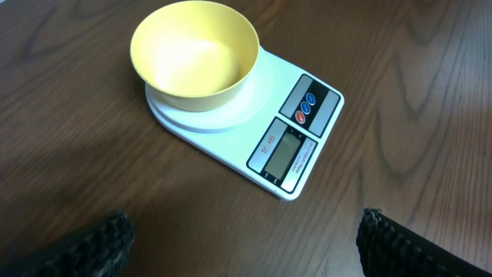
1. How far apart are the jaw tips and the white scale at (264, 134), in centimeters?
18
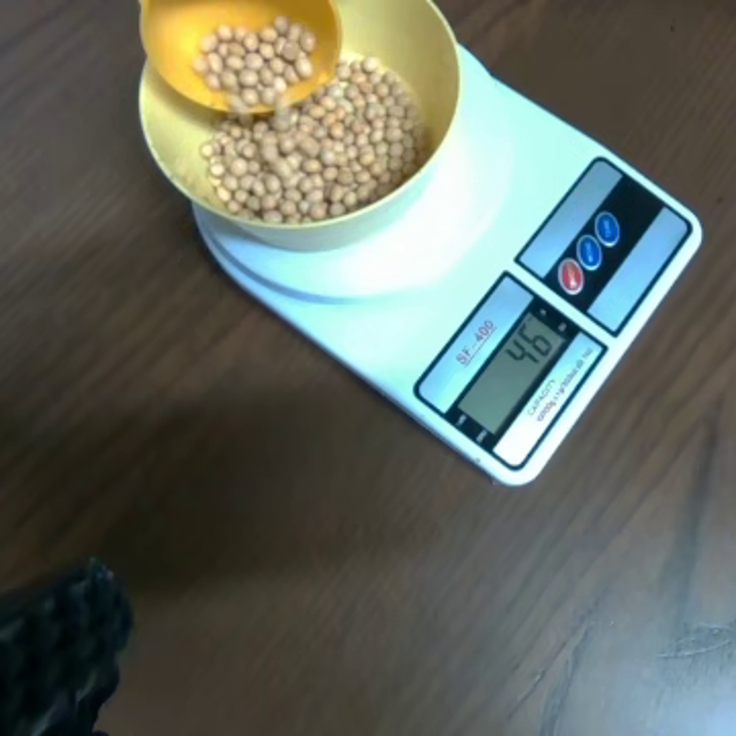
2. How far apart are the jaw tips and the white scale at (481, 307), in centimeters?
20
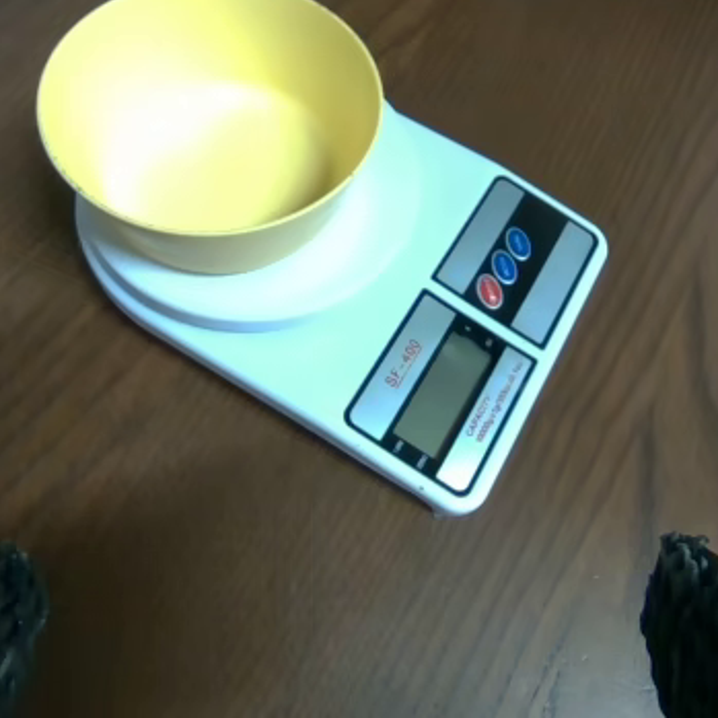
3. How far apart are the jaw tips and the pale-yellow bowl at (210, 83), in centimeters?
24
